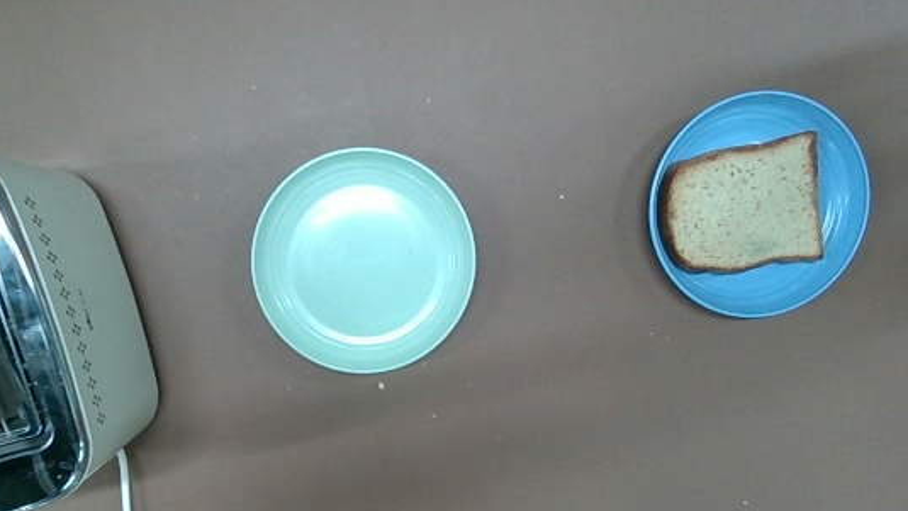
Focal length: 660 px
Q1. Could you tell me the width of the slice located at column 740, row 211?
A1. 13.9cm

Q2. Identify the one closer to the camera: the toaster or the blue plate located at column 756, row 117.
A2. the toaster

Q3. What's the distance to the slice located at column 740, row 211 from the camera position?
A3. 57.6cm

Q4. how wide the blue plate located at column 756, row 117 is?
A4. 19.1cm

